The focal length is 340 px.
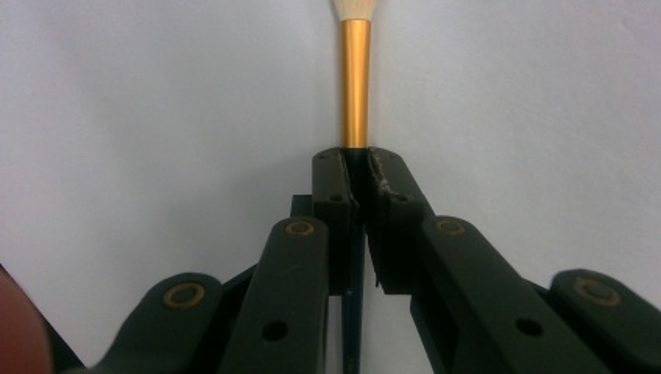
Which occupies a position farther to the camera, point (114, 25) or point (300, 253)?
point (114, 25)

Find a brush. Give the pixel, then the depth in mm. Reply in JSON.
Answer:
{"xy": [356, 86], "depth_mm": 98}

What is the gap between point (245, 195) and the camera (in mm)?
110

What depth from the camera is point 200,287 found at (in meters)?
0.06

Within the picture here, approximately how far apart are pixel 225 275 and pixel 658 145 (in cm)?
14.5

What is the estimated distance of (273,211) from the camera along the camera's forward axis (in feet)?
0.36

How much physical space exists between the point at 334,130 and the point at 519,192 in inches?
2.48

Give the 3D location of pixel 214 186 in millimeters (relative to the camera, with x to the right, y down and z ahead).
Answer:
(-37, 0, 109)

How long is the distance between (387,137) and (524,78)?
0.04 m

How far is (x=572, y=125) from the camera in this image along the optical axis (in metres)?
0.10

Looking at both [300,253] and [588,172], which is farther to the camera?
[588,172]

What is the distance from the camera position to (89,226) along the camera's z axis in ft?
0.37

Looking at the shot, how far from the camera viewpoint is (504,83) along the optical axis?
101mm

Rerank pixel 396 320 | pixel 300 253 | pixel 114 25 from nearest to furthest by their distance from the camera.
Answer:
pixel 300 253
pixel 114 25
pixel 396 320

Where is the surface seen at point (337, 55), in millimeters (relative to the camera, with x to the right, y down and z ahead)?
(2, -39, 99)

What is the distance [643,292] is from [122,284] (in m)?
0.18

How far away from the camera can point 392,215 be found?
0.07 metres

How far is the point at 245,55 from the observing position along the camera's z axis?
0.326 feet
